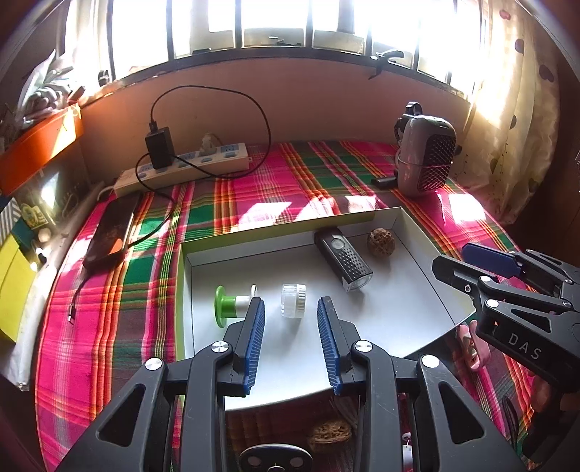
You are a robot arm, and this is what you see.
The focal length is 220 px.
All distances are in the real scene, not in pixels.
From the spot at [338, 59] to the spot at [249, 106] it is 8.6 inches.
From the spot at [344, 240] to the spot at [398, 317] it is 3.5 inches.
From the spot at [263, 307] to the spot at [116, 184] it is 15.0 inches.
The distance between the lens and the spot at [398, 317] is 7.1 inches.
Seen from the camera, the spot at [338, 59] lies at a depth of 13.2 inches.
